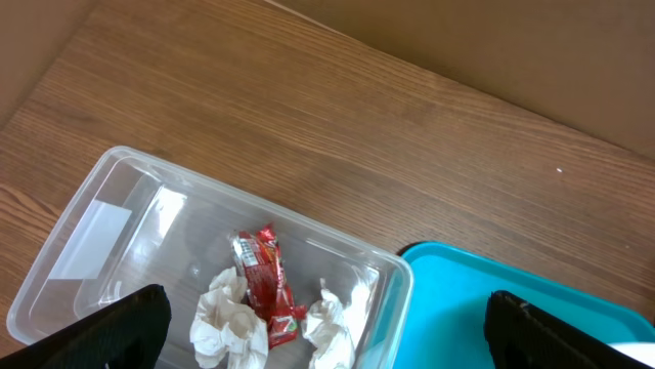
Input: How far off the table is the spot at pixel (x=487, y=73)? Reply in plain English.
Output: It's 3.6 centimetres up.
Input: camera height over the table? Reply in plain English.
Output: The camera is at 40.7 centimetres.
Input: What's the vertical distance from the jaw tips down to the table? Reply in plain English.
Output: The tips are 30.6 centimetres up.
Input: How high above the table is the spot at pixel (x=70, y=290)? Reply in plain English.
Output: Its height is 6.1 centimetres.
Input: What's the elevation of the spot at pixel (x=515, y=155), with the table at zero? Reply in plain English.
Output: Its height is 0.0 centimetres.
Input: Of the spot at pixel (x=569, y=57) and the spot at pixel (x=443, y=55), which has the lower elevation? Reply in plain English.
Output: The spot at pixel (x=443, y=55) is lower.
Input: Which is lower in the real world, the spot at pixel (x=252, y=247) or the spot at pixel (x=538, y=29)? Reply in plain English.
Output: The spot at pixel (x=252, y=247) is lower.
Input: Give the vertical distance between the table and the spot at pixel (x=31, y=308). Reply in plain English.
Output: Its height is 9.6 centimetres.
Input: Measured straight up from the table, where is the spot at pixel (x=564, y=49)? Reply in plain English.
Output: Its height is 11.1 centimetres.
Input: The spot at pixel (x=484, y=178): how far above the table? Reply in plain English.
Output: Its height is 0.0 centimetres.
